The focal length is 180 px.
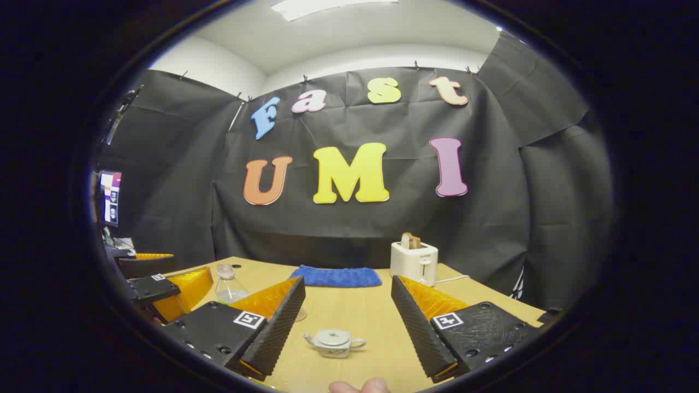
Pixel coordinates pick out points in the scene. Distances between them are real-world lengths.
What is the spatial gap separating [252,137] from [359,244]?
3.375 ft

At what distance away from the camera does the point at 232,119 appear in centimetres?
103.9

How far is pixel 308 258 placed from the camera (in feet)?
2.478

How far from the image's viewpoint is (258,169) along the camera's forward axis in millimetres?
892

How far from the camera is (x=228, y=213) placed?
0.862 meters

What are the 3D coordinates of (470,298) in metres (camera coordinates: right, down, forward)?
(0.356, 0.331, 0.348)

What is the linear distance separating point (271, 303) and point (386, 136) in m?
0.850

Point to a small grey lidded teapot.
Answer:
(333, 343)

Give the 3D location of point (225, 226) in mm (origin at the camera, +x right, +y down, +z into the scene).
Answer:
(-781, 180, 861)

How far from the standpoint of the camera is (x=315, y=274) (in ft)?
2.050

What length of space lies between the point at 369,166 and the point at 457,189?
1.355 ft

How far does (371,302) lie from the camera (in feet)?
1.422

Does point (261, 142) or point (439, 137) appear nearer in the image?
point (439, 137)

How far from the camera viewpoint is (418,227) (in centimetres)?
69.3

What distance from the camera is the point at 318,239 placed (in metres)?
0.755

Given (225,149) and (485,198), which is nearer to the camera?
(485,198)

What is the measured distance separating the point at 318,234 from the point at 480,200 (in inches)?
30.02

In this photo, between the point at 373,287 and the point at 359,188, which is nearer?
the point at 373,287
